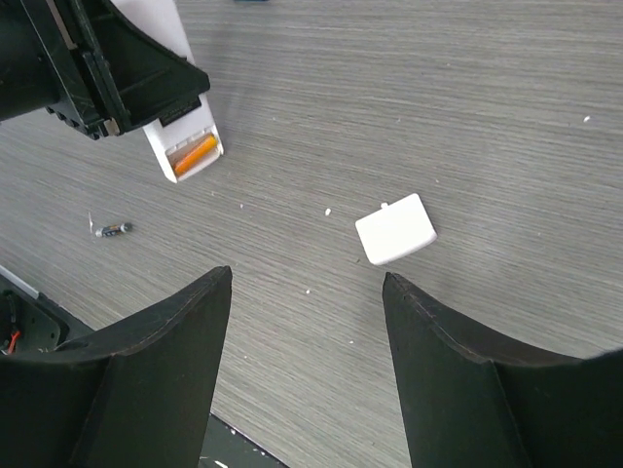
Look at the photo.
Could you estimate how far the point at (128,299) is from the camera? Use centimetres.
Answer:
37.2 centimetres
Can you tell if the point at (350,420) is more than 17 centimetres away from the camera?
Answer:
yes
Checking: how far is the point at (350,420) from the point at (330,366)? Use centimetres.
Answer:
3.9 centimetres
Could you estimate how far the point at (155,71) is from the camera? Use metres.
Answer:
0.245 metres
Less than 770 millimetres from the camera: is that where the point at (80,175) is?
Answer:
yes
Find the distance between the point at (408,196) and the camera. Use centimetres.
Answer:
26.2 centimetres
